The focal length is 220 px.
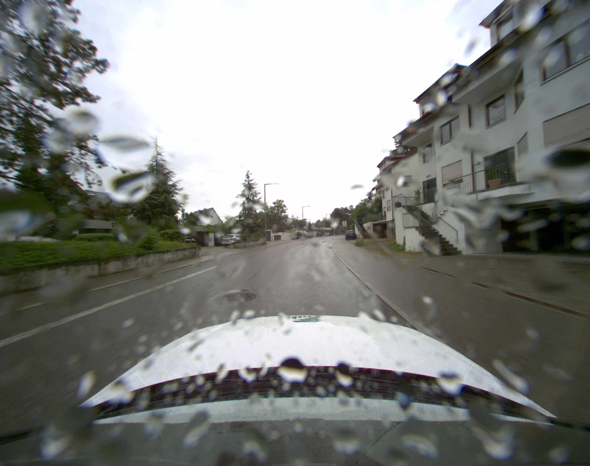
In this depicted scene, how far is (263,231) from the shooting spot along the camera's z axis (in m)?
30.1

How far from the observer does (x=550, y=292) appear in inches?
178

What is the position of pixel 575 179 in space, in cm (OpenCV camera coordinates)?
(970, -181, 774)

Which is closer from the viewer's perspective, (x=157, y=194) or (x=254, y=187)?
(x=157, y=194)

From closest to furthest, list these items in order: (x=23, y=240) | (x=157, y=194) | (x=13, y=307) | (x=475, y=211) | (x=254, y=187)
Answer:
(x=13, y=307)
(x=23, y=240)
(x=475, y=211)
(x=157, y=194)
(x=254, y=187)

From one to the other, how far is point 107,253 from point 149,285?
9.84ft

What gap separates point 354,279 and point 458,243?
847 centimetres

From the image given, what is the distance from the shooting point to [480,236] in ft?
38.9

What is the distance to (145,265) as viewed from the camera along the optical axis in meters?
9.85

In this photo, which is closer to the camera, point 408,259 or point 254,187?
point 408,259

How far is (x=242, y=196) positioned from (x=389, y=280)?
2829 centimetres

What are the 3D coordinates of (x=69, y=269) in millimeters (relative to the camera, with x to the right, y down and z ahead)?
(-7044, 1153, 6764)

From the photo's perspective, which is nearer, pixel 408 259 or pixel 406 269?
pixel 406 269

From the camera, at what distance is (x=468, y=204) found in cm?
1155

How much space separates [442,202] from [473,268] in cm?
884

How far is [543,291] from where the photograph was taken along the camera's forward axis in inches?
180

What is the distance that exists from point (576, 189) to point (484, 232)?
447 centimetres

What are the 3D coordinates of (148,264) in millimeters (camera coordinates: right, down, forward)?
(-6872, 1491, 10073)

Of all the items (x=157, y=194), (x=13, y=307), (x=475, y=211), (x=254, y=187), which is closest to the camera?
(x=13, y=307)

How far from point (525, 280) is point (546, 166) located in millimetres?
6049

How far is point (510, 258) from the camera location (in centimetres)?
903

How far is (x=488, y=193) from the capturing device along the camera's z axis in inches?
394

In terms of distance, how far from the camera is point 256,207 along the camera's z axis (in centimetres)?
3289
